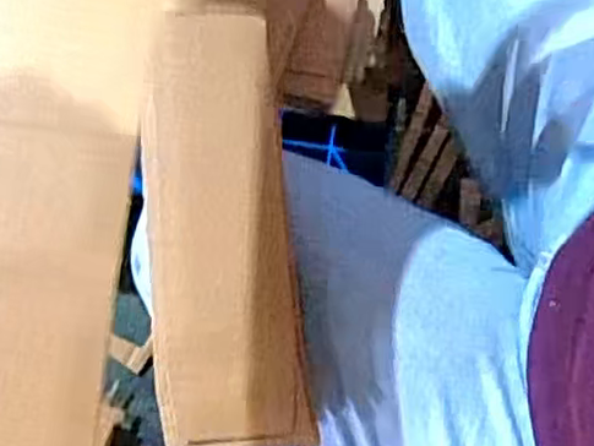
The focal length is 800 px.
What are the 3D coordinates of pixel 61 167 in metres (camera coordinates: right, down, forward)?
(-0.094, -0.022, 0.309)

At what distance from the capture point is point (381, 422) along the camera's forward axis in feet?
1.552

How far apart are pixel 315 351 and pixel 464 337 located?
0.087 meters

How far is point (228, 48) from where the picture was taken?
0.506 m

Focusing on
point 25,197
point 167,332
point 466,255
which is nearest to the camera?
point 25,197

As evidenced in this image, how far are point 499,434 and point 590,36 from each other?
0.274 m

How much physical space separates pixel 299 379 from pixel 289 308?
4.1 cm

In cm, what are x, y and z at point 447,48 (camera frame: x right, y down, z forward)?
(11.4, -13.4, 61.7)

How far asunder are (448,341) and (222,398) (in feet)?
0.446

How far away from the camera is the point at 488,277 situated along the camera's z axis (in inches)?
20.58

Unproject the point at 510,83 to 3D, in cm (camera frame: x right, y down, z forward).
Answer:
(14.7, -9.7, 56.6)

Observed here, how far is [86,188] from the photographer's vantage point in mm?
309

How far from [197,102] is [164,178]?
54mm

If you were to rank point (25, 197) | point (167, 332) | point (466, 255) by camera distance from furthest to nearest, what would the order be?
point (466, 255)
point (167, 332)
point (25, 197)

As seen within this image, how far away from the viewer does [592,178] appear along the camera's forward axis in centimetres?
52.8

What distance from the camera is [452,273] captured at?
1.677 ft

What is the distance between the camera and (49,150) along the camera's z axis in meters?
0.310

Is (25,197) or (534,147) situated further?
(534,147)

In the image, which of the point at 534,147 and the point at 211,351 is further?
the point at 534,147

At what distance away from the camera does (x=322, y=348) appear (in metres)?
0.472

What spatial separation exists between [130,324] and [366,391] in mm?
345

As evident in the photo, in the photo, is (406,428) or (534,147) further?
(534,147)

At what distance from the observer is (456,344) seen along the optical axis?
47.5cm
